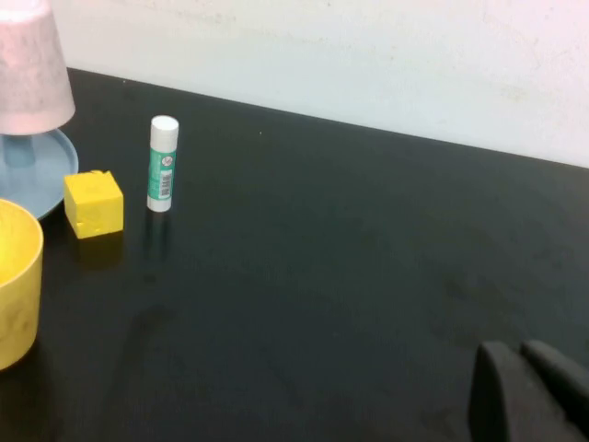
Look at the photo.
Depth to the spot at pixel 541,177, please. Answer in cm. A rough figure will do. I'd estimate 59 centimetres.
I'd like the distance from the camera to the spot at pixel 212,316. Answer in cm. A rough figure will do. It's 36 centimetres away.
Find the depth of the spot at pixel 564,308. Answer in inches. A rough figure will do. Close to 17 inches.
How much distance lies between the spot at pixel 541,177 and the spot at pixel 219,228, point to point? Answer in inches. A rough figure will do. It's about 14 inches.
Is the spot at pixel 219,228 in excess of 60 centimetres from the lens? no
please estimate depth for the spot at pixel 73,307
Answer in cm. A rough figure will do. Roughly 34 centimetres.
